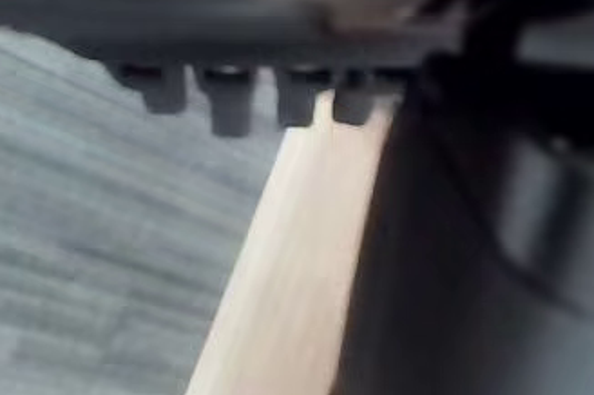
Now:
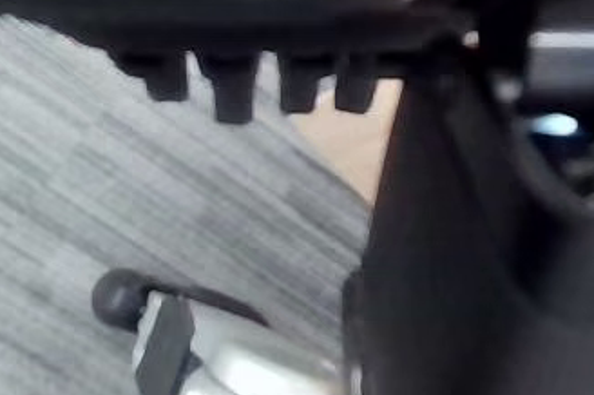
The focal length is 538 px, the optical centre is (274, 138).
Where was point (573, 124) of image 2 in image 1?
moved
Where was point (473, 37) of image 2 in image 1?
on the gripper
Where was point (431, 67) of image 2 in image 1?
on the gripper
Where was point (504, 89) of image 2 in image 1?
moved
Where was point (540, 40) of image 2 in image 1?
moved
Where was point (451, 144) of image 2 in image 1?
on the gripper
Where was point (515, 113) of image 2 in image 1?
moved
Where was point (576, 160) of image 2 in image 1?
on the gripper
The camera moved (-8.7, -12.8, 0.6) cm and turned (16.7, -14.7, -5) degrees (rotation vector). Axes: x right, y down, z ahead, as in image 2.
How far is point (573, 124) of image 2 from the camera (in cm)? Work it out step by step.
In image 1: it moved, so can't triangulate
Estimated depth: about 5.4 cm
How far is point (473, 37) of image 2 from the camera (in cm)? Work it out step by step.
In image 1: it moves with the camera, so can't triangulate
Estimated depth: about 5.9 cm
